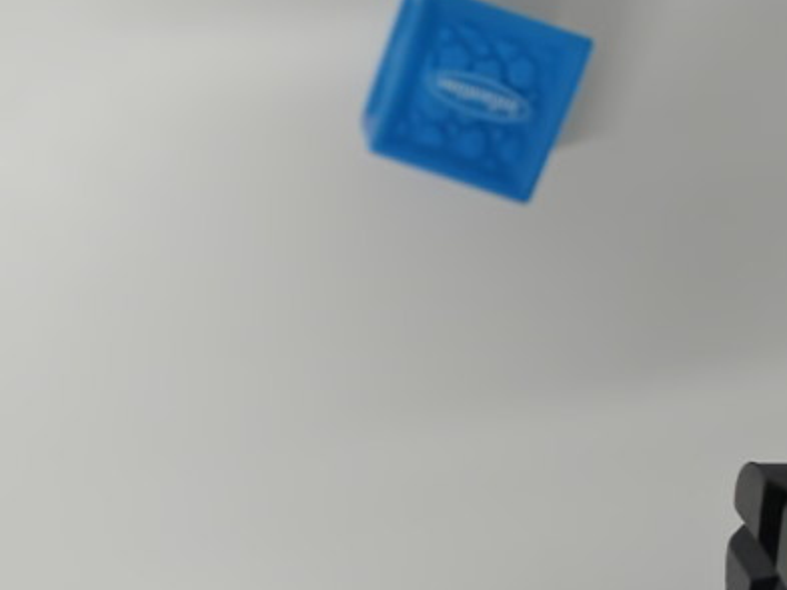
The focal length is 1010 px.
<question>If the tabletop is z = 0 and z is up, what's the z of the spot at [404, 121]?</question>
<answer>About 4.9 cm.</answer>
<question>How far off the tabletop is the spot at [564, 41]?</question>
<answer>About 4.9 cm.</answer>
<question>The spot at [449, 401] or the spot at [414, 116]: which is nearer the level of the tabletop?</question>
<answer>The spot at [449, 401].</answer>
